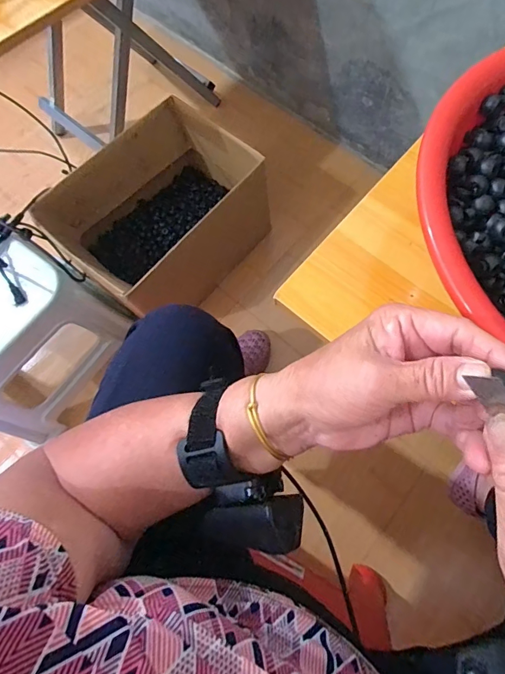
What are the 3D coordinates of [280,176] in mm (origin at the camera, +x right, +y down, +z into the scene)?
(75, -429, 1043)

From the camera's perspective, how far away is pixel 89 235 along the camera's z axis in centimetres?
88.9

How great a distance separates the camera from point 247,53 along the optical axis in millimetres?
1031

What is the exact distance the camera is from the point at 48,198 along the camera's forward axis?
75.4cm

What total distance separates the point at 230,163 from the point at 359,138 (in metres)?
0.365

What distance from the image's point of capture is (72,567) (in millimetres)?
239

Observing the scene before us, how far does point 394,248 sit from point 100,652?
34.2cm

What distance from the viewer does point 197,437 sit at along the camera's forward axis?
26.4cm

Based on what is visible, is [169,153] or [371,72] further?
[169,153]

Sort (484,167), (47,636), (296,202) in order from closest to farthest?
(47,636)
(484,167)
(296,202)

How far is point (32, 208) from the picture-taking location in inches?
29.22

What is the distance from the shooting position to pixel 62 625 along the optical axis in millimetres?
191

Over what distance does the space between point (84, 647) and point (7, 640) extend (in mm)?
30

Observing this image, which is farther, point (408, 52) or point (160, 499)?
point (408, 52)

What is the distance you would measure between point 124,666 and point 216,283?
77.3cm

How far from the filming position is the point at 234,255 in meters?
0.905

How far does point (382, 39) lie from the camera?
72.1 centimetres

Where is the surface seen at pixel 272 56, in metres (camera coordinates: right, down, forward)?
(0.051, -0.733, 0.988)

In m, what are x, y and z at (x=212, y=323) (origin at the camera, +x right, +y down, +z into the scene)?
(-0.041, -0.018, 0.450)

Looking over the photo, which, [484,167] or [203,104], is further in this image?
[203,104]

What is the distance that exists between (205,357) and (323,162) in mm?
783

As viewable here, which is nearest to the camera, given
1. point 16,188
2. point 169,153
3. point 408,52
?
point 408,52

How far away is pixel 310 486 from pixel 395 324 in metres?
0.665
